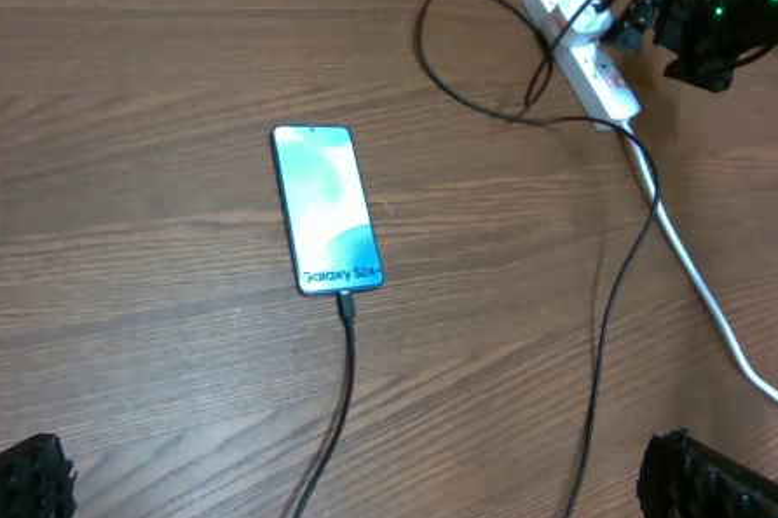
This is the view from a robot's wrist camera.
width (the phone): 0.075 meters.
